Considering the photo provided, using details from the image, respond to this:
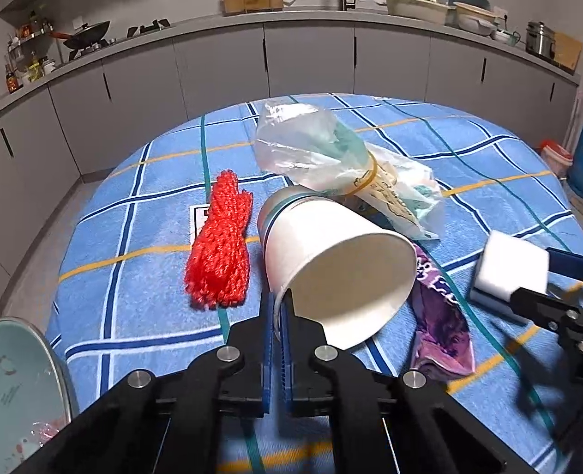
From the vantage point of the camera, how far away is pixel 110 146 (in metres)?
1.341

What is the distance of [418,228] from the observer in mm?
185

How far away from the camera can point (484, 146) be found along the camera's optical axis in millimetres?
325

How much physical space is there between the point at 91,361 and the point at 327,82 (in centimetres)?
142.9

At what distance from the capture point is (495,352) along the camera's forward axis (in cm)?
13.6

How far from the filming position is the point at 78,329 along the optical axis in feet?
0.488

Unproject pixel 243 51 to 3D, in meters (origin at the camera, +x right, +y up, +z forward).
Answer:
(-0.209, 0.855, 1.106)

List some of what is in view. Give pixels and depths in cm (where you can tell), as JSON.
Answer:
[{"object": "purple wrapper", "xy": [440, 322], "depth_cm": 14.1}, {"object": "pale green bin", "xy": [4, 391]}, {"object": "white paper cup", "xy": [334, 262], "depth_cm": 15.1}]

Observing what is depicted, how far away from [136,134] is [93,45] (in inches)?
26.35

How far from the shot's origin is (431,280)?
0.157m

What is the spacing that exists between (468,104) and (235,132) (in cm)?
163.9

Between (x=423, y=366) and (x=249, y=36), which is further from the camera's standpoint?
(x=249, y=36)

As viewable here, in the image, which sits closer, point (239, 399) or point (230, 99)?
point (239, 399)

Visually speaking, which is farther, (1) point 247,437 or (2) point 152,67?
(2) point 152,67

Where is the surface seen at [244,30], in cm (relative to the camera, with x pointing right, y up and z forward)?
(-20.0, 93.5, 103.2)

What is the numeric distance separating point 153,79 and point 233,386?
148.8 centimetres

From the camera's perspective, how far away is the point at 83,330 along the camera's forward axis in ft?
0.487

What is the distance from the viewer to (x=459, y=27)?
1104 mm
